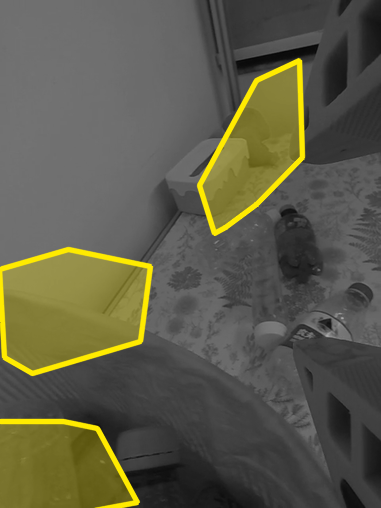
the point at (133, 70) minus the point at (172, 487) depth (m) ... 0.463
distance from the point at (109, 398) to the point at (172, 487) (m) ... 0.056
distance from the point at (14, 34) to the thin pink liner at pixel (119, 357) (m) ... 0.485
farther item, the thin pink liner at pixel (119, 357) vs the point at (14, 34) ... point at (14, 34)
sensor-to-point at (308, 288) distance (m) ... 0.473
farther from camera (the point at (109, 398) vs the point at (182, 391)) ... point at (109, 398)
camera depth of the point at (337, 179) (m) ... 0.654
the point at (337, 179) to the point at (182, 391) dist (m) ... 0.661
